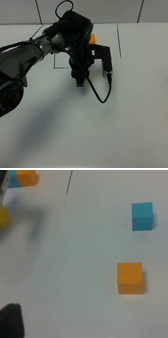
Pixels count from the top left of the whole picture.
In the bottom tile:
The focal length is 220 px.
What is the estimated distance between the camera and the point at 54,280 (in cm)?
41.1

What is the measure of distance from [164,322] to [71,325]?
0.14 metres

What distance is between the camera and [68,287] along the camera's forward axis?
0.40 meters

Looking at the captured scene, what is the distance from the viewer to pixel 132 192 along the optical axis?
53.2 cm

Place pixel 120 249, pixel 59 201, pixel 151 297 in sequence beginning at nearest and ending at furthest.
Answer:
pixel 151 297
pixel 120 249
pixel 59 201

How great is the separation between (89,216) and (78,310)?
227 millimetres

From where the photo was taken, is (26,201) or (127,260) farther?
(26,201)

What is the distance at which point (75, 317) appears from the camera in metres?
0.36

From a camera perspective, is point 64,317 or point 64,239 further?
point 64,239

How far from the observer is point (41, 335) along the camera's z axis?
0.35 meters

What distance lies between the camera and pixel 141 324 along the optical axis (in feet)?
1.11

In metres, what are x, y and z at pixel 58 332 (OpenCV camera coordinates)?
(-0.040, 0.123, 0.351)

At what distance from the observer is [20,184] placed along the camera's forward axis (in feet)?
1.99

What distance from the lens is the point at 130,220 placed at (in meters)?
0.48

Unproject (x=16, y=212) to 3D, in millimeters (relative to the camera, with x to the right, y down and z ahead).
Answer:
(-163, -99, 547)

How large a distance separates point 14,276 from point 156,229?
29.6cm

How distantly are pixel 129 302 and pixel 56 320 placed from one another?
12.3cm

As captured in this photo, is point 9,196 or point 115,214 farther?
point 9,196

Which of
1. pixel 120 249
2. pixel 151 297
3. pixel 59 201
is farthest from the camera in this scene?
pixel 59 201

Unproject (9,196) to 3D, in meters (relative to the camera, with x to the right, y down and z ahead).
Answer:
(-0.195, -0.149, 0.592)

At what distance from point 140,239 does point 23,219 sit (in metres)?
0.27

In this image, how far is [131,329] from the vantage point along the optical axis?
1.106 ft

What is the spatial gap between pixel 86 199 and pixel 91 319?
0.30 metres
